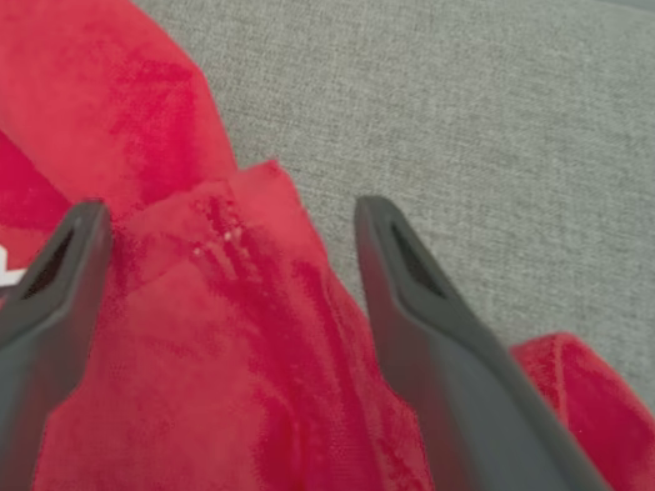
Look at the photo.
greater camera distance (the point at (x=80, y=5), the point at (x=533, y=124))	point at (x=533, y=124)
Distance (the point at (x=338, y=29), the point at (x=353, y=38)) (centimetres)	0.6
nearest to cam (the point at (x=516, y=275)|the point at (x=353, y=38))	point at (x=516, y=275)
3D dist the point at (x=533, y=124) to the point at (x=369, y=14) (centimetres)	6.1
